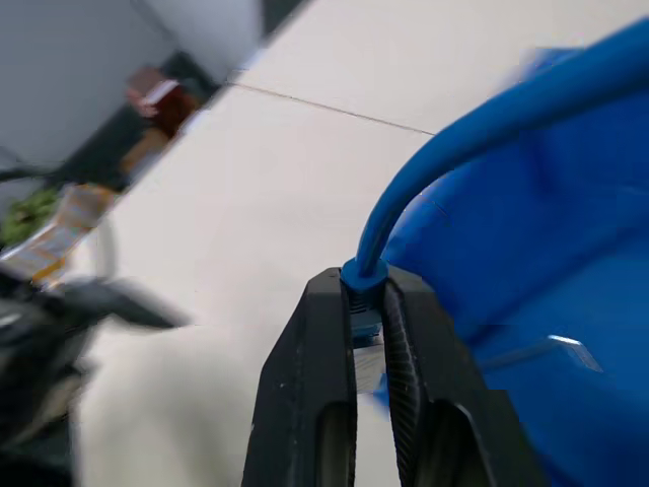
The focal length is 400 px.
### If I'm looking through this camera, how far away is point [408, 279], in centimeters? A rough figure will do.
Looking through the camera, point [408, 279] is about 9cm away.

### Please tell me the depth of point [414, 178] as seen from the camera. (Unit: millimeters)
Seen from the camera, point [414, 178] lies at a depth of 65mm.

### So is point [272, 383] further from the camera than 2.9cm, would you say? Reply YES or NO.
YES.

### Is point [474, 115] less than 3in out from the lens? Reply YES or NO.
YES.

